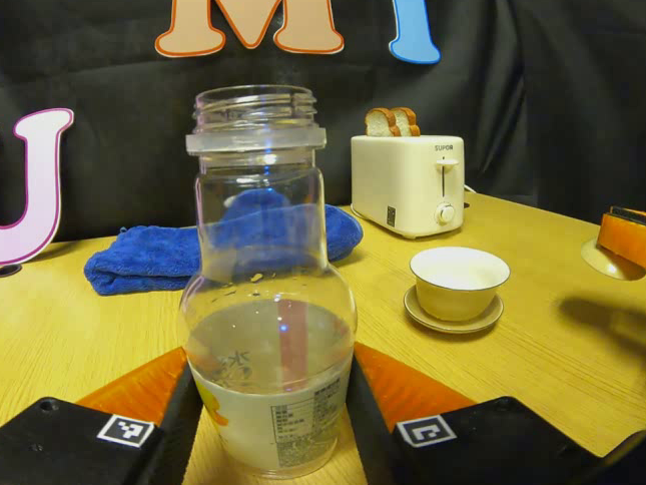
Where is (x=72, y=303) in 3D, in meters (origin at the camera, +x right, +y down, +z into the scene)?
(-0.309, 0.099, 0.309)

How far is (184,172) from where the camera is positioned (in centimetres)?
58.4

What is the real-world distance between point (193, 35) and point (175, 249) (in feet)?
1.402

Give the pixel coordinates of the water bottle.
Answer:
(268, 313)

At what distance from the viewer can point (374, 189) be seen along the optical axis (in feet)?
1.949

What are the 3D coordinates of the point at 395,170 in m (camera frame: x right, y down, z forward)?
(0.123, -0.132, 0.515)

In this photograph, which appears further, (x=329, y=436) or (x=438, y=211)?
(x=438, y=211)

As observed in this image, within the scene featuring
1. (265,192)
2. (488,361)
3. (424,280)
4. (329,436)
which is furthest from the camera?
(424,280)

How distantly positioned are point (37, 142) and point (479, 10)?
1242mm

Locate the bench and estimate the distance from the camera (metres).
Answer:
[36, 343], 0.218 metres

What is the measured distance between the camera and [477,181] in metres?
0.907

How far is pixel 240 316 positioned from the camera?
0.094 meters

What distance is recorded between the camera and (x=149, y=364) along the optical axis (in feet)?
0.363

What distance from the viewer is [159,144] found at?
1.754 ft

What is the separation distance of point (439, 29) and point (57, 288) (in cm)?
107.1

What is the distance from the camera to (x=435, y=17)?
25.00 inches

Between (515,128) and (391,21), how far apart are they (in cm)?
57.2

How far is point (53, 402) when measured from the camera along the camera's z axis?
0.062 metres

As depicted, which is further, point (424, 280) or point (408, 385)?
point (424, 280)
